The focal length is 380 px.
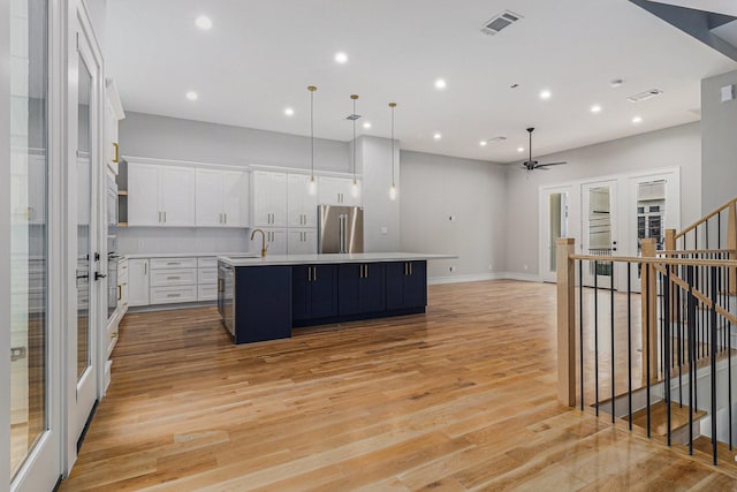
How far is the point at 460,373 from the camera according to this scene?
10.2ft

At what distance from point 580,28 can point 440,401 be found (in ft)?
12.4

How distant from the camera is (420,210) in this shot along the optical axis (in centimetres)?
915

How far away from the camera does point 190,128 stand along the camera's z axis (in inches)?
263

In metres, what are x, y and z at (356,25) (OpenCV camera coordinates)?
(-0.12, -2.16, 3.75)

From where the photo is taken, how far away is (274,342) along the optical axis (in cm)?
409

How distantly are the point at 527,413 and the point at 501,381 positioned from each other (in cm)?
52

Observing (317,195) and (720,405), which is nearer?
(720,405)

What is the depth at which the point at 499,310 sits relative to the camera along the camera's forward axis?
5828mm

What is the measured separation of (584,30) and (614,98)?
7.82 feet

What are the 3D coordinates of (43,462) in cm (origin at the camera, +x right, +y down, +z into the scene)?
(-131, 87, 153)

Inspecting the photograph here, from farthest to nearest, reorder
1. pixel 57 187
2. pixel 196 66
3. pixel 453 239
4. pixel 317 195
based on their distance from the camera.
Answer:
pixel 453 239
pixel 317 195
pixel 196 66
pixel 57 187

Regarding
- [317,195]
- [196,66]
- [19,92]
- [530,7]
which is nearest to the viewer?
[19,92]

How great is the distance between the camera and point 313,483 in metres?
1.73

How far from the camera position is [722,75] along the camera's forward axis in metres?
4.85

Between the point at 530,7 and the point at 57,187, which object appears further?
the point at 530,7

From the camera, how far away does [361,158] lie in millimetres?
7676

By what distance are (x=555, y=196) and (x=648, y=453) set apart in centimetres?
821

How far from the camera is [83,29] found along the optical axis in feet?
7.09

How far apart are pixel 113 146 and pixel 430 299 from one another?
17.2ft

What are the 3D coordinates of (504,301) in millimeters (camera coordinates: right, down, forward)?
(2391, 969, 6676)

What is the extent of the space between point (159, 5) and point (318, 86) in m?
2.18

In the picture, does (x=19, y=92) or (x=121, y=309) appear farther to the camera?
(x=121, y=309)
